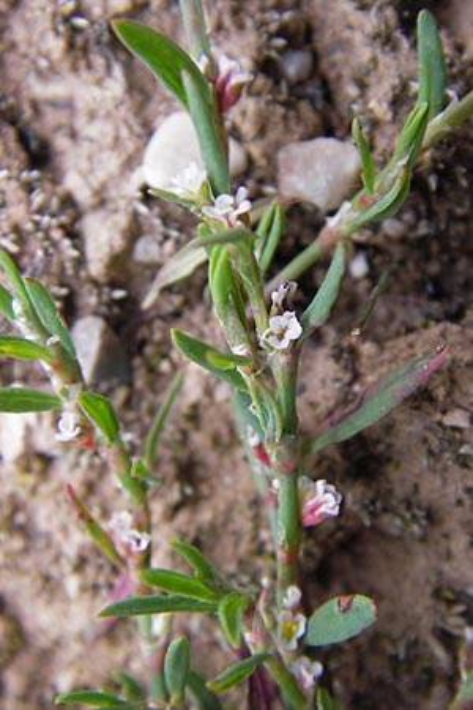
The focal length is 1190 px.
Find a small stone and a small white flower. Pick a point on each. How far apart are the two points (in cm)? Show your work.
Small stone: pixel (180, 152), depth ≈ 14.8 cm
Small white flower: pixel (229, 209), depth ≈ 11.6 cm
Difference across the image ≈ 1.3 cm
Depth difference = 14.8 − 11.6 = 3.2 cm
Straight-line distance = √(difference across the image² + depth difference²) = √(1.3² + 3.2²) = 3.5 cm
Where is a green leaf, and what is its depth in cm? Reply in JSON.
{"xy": [380, 399], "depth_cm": 13.0}
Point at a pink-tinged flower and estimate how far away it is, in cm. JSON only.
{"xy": [229, 82], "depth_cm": 12.2}
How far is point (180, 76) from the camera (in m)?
0.12
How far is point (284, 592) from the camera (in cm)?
13.5
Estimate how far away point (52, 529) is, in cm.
15.9
